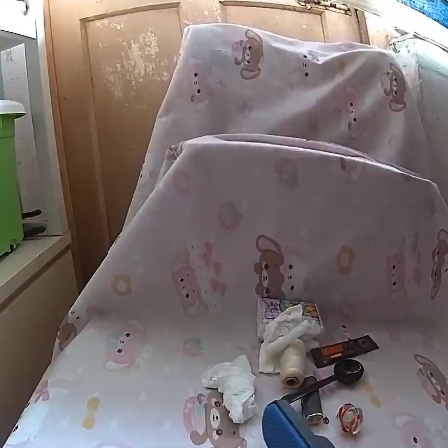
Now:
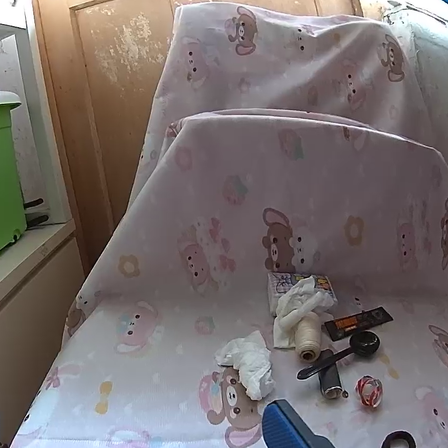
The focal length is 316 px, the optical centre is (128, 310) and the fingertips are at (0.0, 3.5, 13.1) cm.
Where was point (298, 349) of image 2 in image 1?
[282, 375]
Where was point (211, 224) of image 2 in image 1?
[205, 247]
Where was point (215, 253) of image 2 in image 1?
[207, 277]
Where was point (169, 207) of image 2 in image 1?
[165, 229]
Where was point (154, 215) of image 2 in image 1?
[149, 235]
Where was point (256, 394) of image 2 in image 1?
[239, 417]
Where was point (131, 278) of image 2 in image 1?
[123, 296]
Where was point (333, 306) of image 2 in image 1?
[320, 334]
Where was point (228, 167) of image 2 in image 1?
[225, 192]
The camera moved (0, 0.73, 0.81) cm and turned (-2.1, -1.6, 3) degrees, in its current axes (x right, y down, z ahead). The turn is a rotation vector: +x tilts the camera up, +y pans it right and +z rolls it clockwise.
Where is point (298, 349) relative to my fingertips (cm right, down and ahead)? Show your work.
In image 1: (282, 375)
Lens distortion: too large to triangulate
Estimated depth ≈ 24.4 cm
Right of the camera ≈ 14.7 cm
Down from the camera ≈ 3.3 cm
Offset = (right, down, depth) − fingertips = (14.7, 3.3, 24.4) − (0.0, 3.5, 13.1) = (14.7, -0.2, 11.3) cm
Between the fingers? no
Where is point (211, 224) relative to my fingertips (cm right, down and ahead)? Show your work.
In image 1: (205, 247)
Lens distortion: small
Corrected for the turn = (205, 247) rotated by (2.1, 1.6, -3) degrees = (211, 230)
Disparity in y = 230 − 224 = 6 px, too small to triangulate
Estimated depth ≈ 33.0 cm
Right of the camera ≈ 9.1 cm
Down from the camera ≈ -9.5 cm
Offset = (right, down, depth) − fingertips = (9.1, -9.5, 33.0) − (0.0, 3.5, 13.1) = (9.1, -13.0, 19.9) cm
Between the fingers? no
